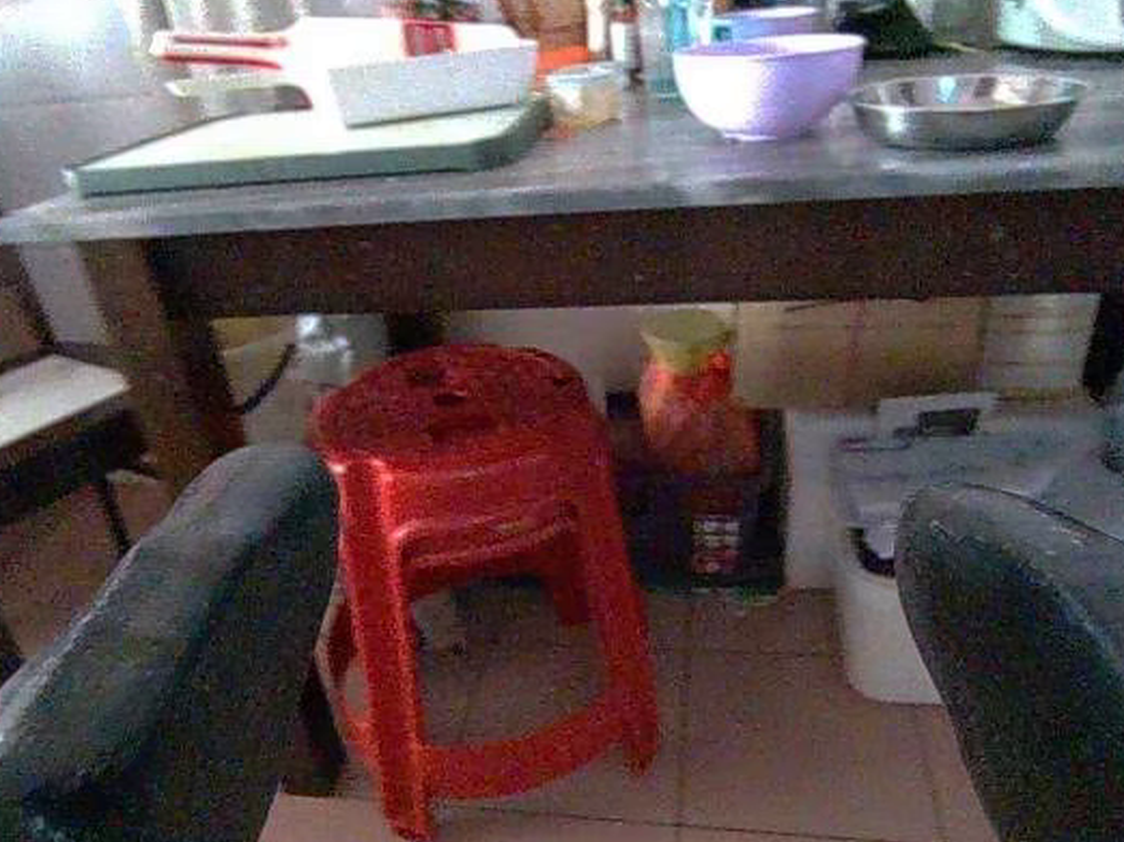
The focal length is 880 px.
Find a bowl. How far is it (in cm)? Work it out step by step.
Position in the image: (765, 87)
Endpoints: (681, 95), (855, 81)
Span in pixels = sqrt((855 - 681)^2 + (95 - 81)^2) = 175 px
Real span ≈ 12.4 cm
Distance = focal length * real span / span in pixels = 880 * 12.4 / 175 = 62.4 cm
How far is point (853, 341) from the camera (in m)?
1.08
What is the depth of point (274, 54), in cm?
75.7
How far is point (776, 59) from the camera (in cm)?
59.6
